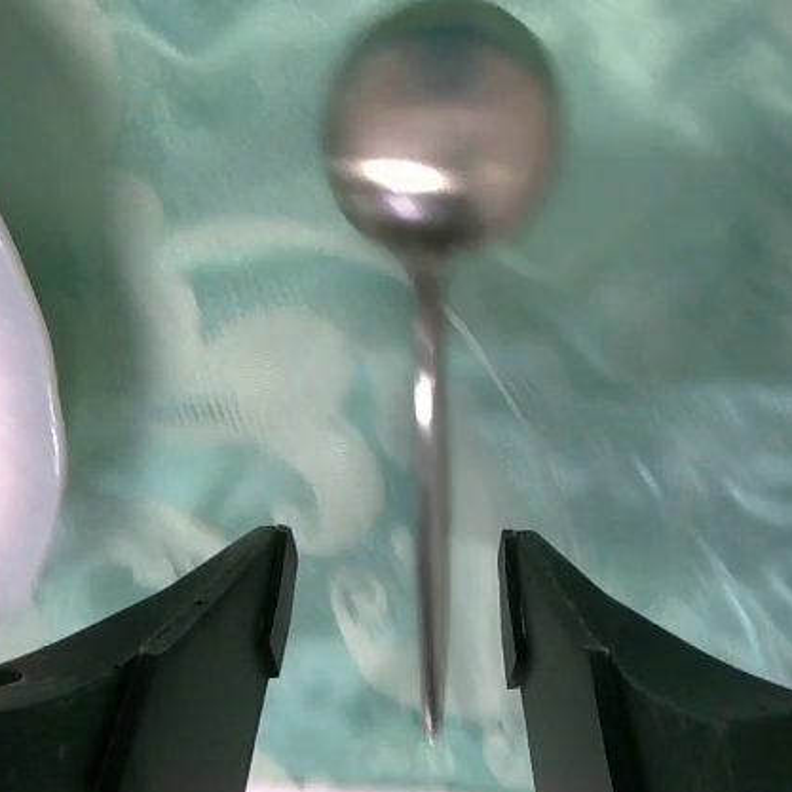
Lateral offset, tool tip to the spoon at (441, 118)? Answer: Should be 0.9 centimeters right.
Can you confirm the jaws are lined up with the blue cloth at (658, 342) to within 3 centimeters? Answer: no
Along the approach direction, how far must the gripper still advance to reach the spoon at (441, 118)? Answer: Approximately 6.8 centimeters.
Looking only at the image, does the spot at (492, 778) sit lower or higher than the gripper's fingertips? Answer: The spot at (492, 778) is lower in the image.
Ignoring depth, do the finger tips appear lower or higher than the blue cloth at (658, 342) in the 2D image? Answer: In the 2D image, the finger tips appear lower than the blue cloth at (658, 342).
